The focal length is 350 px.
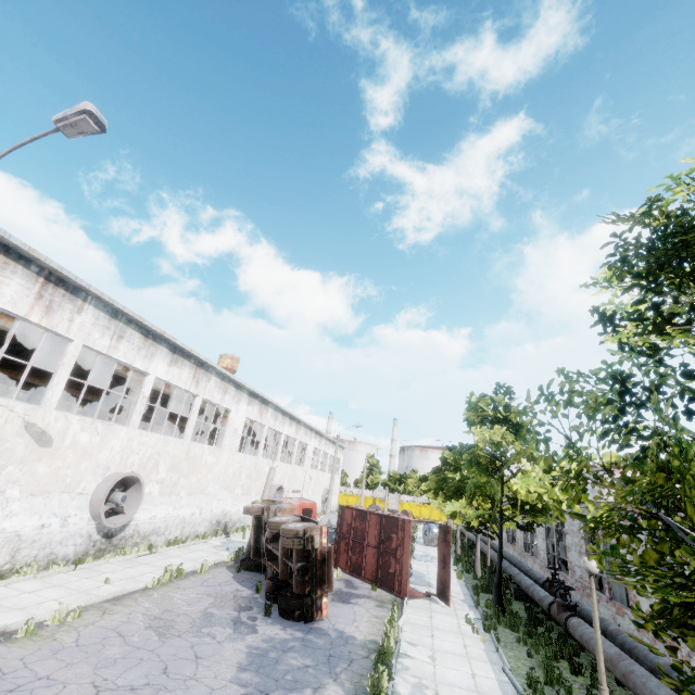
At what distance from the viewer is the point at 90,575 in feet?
41.8

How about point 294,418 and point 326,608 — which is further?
point 294,418

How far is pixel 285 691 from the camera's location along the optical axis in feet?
24.5

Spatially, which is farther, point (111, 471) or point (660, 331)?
point (111, 471)

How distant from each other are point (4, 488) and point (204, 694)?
31.5ft

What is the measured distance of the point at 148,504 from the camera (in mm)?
17203

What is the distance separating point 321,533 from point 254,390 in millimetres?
15873

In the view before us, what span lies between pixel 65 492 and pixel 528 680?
1626 centimetres

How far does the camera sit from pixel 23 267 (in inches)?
453

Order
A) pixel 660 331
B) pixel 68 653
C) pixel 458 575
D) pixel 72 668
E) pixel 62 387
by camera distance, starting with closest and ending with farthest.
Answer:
pixel 660 331 < pixel 72 668 < pixel 68 653 < pixel 62 387 < pixel 458 575

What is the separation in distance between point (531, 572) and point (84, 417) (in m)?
22.6

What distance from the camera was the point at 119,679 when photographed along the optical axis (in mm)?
7102

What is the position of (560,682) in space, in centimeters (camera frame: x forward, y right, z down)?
(924, 568, 891)

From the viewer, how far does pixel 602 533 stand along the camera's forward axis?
1591 centimetres

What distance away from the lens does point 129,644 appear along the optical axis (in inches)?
332

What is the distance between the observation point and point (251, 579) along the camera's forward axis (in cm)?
1487

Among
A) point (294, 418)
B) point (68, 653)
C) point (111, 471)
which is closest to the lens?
point (68, 653)

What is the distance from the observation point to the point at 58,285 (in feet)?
41.4

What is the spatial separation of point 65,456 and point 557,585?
60.5 feet

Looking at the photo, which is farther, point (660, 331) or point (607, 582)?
point (607, 582)

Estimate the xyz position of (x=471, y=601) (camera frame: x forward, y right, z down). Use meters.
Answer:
(16.20, 5.80, 11.82)

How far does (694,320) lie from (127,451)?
63.0ft

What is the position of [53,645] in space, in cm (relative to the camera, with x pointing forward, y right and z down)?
(796, -673, 683)
